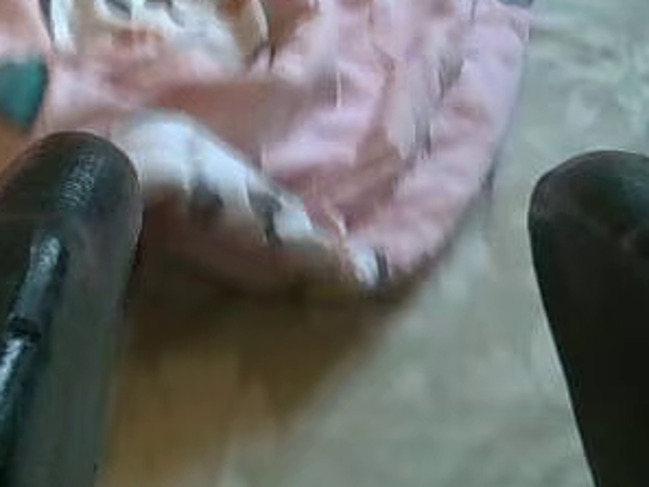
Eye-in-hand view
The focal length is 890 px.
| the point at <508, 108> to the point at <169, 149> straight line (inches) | 12.2 |
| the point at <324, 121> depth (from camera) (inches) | 20.4 |
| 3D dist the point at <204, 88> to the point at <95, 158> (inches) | 14.9 |
